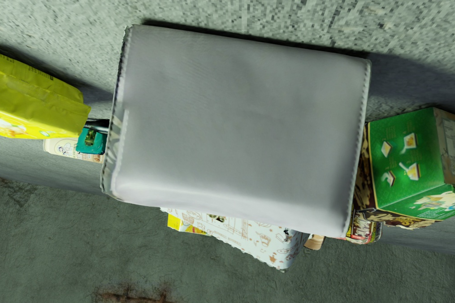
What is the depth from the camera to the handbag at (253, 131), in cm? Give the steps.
Opposite edges: (111, 109), (359, 150)
Actual span across the line of sight ≈ 21.3 cm
Span in pixels = √((359 - 111)² + (150 - 109)²) = 251 px
Focal length ≈ 410 px
Distance from the camera = focal length · actual span / span in pixels = 410 · 21.3 / 251 = 34.8 cm
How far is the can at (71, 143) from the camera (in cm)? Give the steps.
Opposite edges: (43, 140), (104, 152)
Actual span across the line of sight ≈ 11.4 cm
Span in pixels = √((104 - 43)² + (152 - 140)²) = 62 px
Distance from the camera = focal length · actual span / span in pixels = 410 · 11.4 / 62 = 75.4 cm
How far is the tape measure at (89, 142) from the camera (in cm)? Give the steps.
Opposite edges: (78, 138), (105, 145)
Actual span across the line of sight ≈ 4.9 cm
Span in pixels = √((105 - 78)² + (145 - 138)²) = 28 px
Distance from the camera = focal length · actual span / span in pixels = 410 · 4.9 / 28 = 71.8 cm
